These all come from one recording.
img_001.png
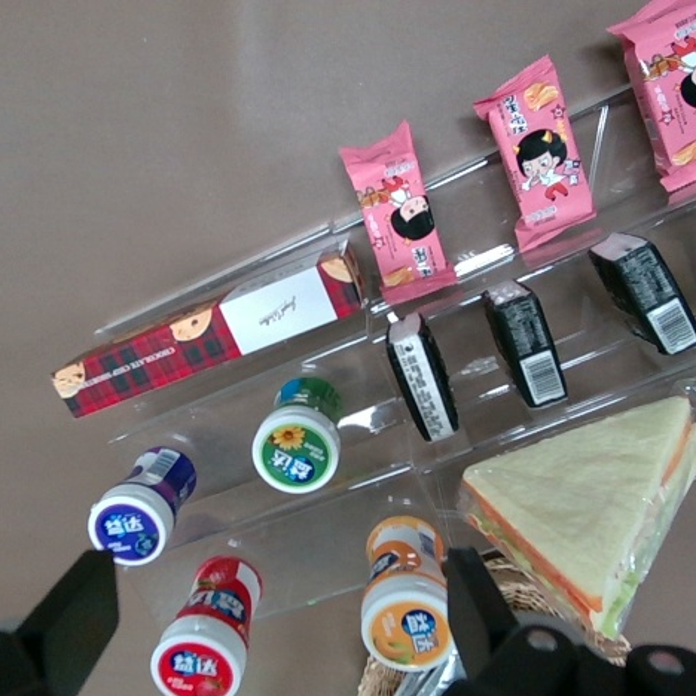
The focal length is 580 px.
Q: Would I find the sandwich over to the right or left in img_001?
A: right
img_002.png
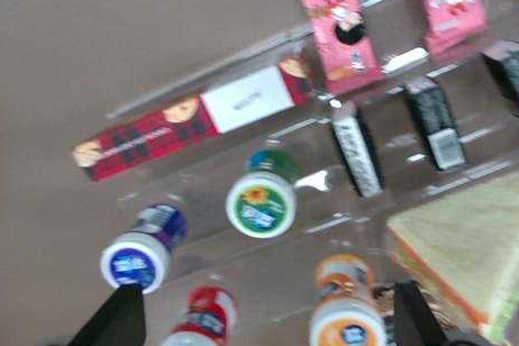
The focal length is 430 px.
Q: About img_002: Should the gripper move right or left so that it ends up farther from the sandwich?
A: left
